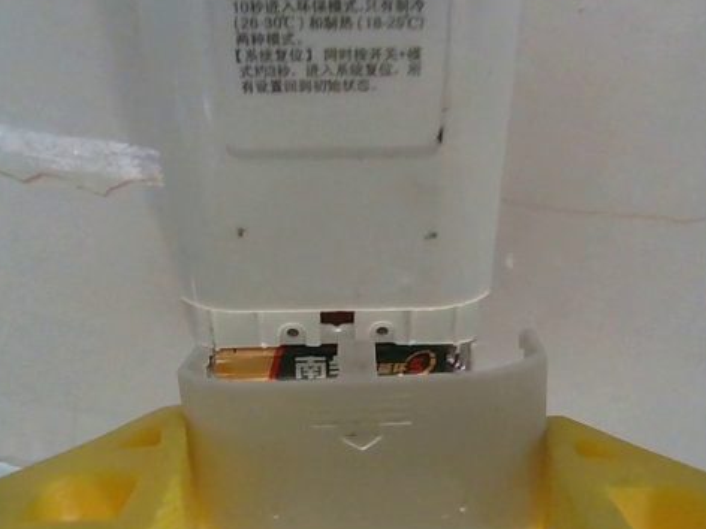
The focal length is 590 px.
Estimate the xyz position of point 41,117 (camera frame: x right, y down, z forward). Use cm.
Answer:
(-5.2, -2.5, 9.7)

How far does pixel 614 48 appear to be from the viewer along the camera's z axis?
95 mm

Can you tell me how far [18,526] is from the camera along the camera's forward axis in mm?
62

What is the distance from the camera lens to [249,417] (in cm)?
8.2

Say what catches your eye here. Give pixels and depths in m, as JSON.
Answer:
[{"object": "remote", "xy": [341, 105], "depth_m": 0.079}]

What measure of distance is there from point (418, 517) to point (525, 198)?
5.8cm

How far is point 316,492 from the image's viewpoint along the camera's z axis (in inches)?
3.27

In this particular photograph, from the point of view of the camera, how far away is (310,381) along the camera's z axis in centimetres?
8.2

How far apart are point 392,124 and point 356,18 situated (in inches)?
0.58

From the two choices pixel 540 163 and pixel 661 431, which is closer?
pixel 540 163

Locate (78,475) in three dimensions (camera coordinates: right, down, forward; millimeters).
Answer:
(-33, 26, 73)

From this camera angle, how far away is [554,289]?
0.116m

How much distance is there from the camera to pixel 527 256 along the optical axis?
0.112m

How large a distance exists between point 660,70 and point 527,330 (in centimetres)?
5.1

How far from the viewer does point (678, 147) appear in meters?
0.103

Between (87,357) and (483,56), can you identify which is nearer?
(483,56)

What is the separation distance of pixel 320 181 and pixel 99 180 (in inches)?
1.77
